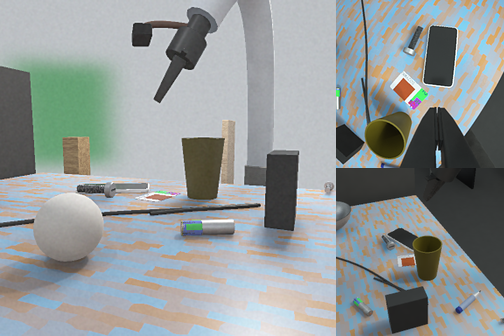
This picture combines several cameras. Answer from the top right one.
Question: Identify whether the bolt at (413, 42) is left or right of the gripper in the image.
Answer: Left

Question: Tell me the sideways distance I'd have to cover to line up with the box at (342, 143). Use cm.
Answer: Left 23.4 cm

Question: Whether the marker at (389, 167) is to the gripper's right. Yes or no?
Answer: No

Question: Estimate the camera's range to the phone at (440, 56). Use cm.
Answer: 29.6 cm

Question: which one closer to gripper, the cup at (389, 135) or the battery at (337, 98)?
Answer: The cup

